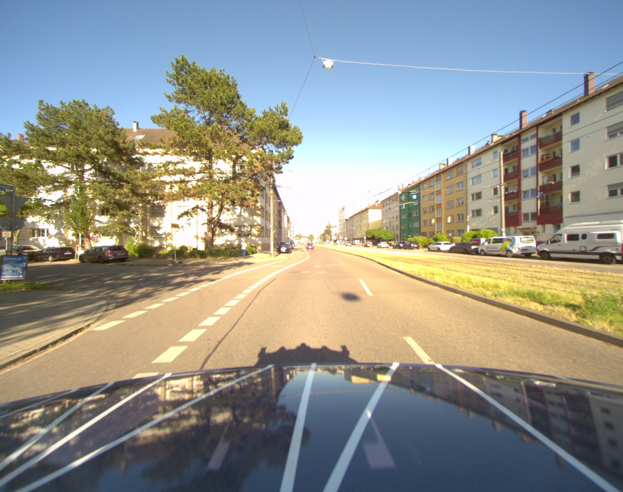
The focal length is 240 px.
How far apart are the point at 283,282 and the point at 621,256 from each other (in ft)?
68.0

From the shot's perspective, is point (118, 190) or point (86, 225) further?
point (118, 190)

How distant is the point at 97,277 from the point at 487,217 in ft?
151

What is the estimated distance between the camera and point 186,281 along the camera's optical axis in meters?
11.1

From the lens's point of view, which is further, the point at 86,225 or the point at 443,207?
the point at 443,207

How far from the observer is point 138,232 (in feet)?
118

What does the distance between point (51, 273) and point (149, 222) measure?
2370cm

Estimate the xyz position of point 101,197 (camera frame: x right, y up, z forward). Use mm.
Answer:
(-24657, 5727, 28718)

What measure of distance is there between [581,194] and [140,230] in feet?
178

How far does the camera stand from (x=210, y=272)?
46.1ft

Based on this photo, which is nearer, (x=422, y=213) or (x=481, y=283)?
(x=481, y=283)

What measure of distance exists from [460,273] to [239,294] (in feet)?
32.8

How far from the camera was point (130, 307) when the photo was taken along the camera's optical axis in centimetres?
681

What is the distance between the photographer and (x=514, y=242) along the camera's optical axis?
22298 mm

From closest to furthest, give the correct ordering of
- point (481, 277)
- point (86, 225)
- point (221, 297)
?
point (221, 297) → point (481, 277) → point (86, 225)

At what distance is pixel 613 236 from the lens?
14947 millimetres

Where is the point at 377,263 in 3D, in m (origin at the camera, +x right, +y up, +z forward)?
(4.51, -1.22, 16.53)

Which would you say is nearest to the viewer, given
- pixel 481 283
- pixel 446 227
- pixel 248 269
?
pixel 481 283

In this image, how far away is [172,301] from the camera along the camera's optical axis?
727 cm

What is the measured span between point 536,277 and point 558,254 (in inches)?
502

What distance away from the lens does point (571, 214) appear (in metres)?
25.7

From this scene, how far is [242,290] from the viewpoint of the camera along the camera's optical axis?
8.53 meters

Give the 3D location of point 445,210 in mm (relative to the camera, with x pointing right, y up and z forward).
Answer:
(26942, 7033, 48294)
